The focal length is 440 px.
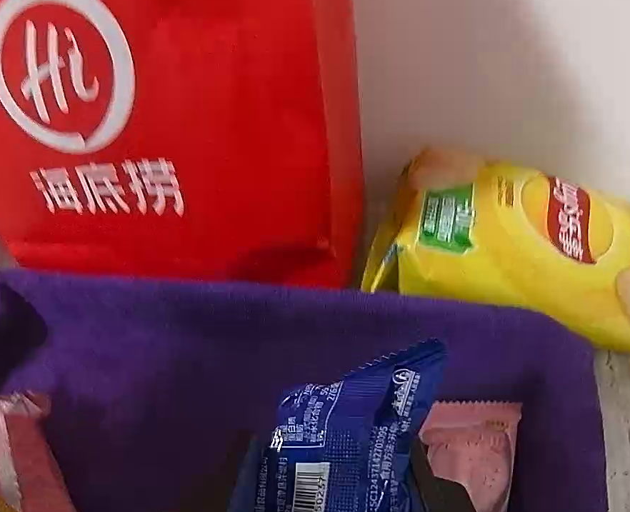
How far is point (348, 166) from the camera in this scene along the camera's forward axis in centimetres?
21.4

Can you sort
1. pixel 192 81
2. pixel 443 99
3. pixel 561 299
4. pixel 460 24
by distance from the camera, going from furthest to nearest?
pixel 443 99 → pixel 460 24 → pixel 561 299 → pixel 192 81

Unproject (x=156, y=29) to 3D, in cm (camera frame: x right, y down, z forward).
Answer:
(-5.4, -8.1, 13.3)

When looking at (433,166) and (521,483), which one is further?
(433,166)

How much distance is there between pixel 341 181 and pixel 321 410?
115 millimetres

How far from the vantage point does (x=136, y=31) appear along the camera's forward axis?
13.4 cm

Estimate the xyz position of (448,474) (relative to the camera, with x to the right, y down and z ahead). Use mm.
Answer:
(53, 83, 150)

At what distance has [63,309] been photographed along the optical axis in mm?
236

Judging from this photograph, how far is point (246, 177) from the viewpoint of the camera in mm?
173

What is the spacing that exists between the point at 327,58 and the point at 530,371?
0.15 meters

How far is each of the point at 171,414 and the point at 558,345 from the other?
187 mm

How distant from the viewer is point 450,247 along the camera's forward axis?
0.682 ft

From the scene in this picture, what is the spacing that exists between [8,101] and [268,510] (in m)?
0.20

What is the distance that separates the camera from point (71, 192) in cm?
19.9

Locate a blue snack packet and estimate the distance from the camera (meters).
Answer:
(346,460), 0.093 meters

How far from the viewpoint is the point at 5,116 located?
169mm

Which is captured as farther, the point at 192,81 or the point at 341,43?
the point at 341,43

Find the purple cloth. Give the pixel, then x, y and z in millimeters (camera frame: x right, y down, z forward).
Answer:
[188,359], at (-66, 52, 217)

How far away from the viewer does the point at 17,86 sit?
0.511ft
